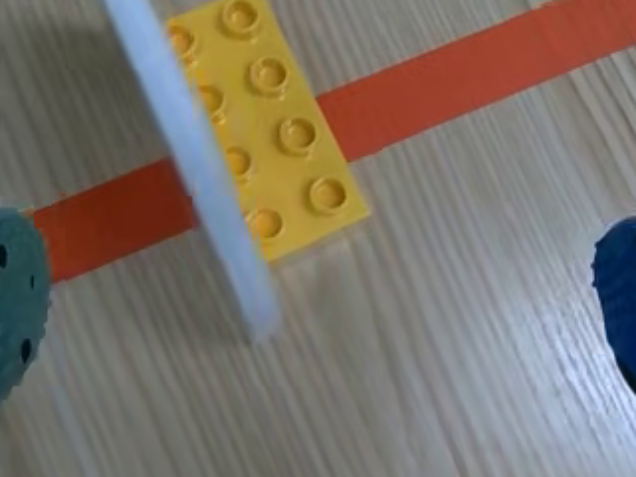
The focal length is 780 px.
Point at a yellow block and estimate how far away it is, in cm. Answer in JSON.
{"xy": [300, 196], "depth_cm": 18.2}
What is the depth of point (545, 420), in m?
0.200
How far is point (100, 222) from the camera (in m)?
0.199
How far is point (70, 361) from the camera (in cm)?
19.2
